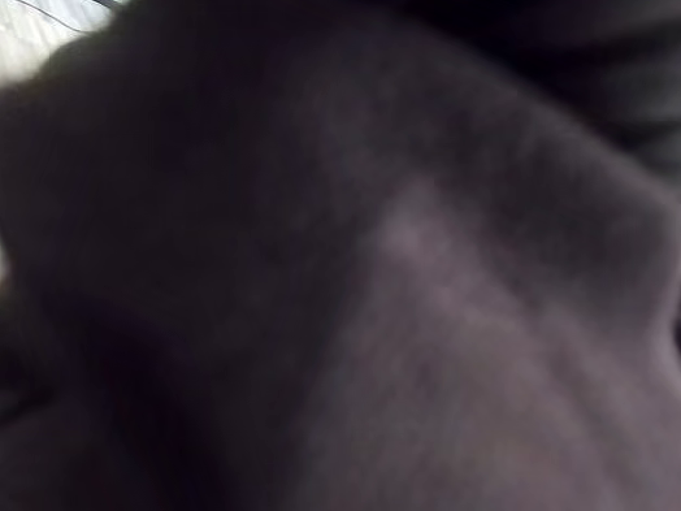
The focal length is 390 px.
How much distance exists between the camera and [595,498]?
0.060m

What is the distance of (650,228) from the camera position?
0.064 m

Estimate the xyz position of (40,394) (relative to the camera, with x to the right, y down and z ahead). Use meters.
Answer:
(-0.047, 0.022, 0.063)

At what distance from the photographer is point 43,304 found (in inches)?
2.35

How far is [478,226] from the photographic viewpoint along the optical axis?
64mm

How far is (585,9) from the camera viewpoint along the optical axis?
56mm

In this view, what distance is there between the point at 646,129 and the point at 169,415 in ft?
0.282

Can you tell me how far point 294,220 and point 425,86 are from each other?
3.0cm

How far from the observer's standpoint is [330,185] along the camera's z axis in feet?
0.202

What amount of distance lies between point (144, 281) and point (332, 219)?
1.12 inches

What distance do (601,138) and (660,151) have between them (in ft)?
0.039

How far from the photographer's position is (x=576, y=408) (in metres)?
0.063

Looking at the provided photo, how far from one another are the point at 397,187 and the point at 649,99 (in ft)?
0.140

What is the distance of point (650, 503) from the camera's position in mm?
65

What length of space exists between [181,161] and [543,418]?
6.9 centimetres

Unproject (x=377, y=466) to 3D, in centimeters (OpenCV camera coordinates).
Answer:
(0.5, 2.6, 4.7)

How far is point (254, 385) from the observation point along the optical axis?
0.057 m

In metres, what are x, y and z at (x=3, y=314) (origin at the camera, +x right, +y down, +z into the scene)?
(-0.052, 0.009, 0.064)
